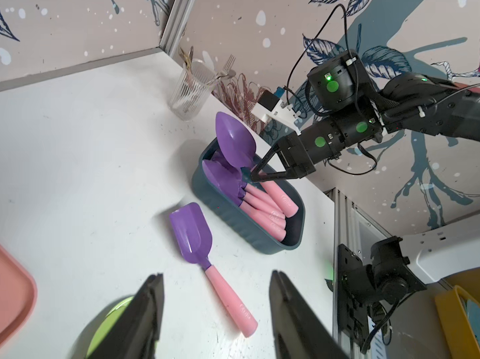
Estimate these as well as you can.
[request] Should the end effector go left or right so it's aligned with the purple shovel at <189, 223>?
[reply] left
[request] how far away is the purple shovel at <189, 223> from the camera in this shot
[reply] 37.6 cm
